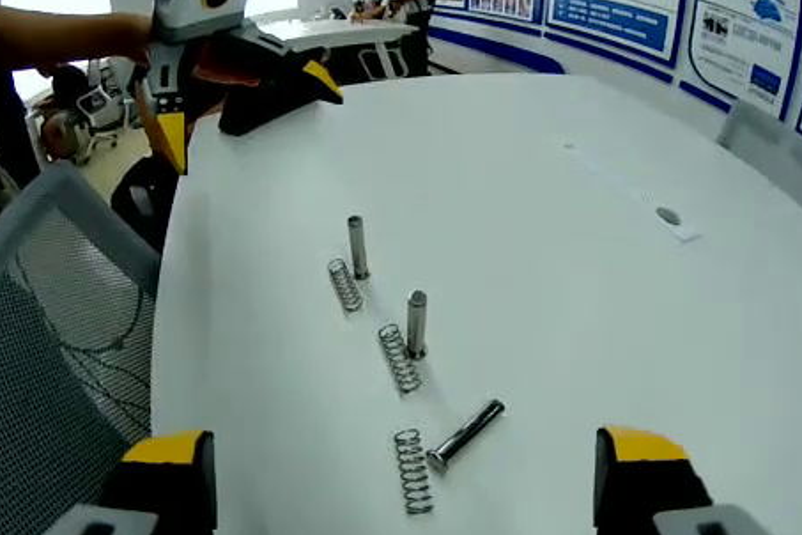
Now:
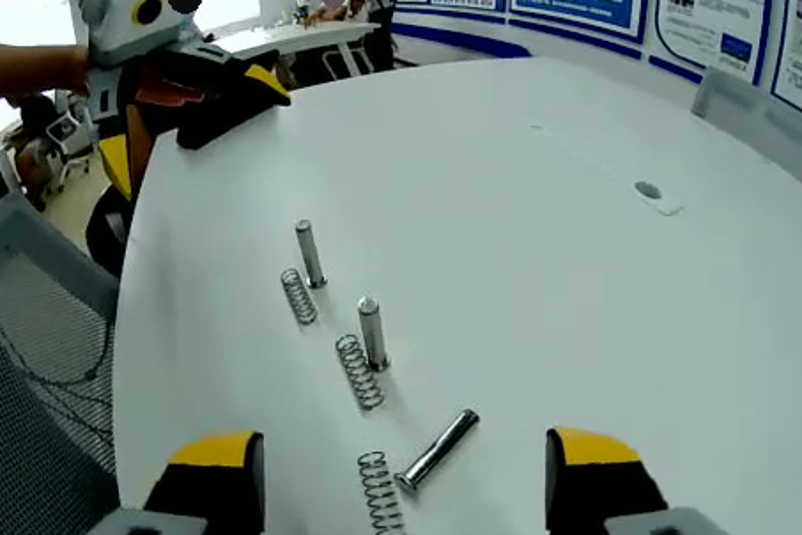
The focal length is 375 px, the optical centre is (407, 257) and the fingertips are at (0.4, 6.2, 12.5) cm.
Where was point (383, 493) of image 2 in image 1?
[415, 467]
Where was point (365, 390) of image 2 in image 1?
[405, 375]
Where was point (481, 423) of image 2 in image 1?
[505, 412]
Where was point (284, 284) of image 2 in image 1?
[331, 272]
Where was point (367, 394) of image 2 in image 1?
[406, 378]
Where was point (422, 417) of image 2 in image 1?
[454, 402]
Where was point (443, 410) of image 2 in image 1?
[474, 397]
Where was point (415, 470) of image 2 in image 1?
[445, 448]
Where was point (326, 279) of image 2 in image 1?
[369, 271]
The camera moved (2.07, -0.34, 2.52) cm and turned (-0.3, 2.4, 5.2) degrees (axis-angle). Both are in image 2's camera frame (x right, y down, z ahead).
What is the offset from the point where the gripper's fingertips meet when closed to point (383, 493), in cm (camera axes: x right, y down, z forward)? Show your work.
In image 1: (415, 467)
Lens distortion: too large to triangulate
Estimated depth ≈ 17.0 cm
Right of the camera ≈ -1.3 cm
Down from the camera ≈ 12.5 cm
From the fingertips = (right, down, depth) - fingertips = (-1.3, 12.5, 17.0) - (0.4, 6.2, 12.5) = (-1.7, 6.3, 4.5) cm
Between the fingers? no
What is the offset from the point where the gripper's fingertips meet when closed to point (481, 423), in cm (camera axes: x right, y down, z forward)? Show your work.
In image 1: (505, 412)
Lens distortion: significant, but it mostly cancels in the depth
Without the rotation = (505, 412) rotated by (0.3, -2.4, -5.2) degrees = (502, 399)
Parallax in y = 399 - 423 = -24 px
Pixels from centre = 399 - 257 = 142 px
Depth = (focal length × move down - pixels from centre × move ahead) / parallax = (375 × (-0.34) - 142 × 2.52) / (-24) = (-127.5 - 357.84) / (-24) = -485.34 / (-24) = 20.2 cm
Right of the camera ≈ 4.3 cm
Down from the camera ≈ 9.7 cm
From the fingertips = (right, down, depth) - fingertips = (4.3, 9.7, 20.2) - (0.4, 6.2, 12.5) = (3.9, 3.5, 7.7) cm
Between the fingers? no
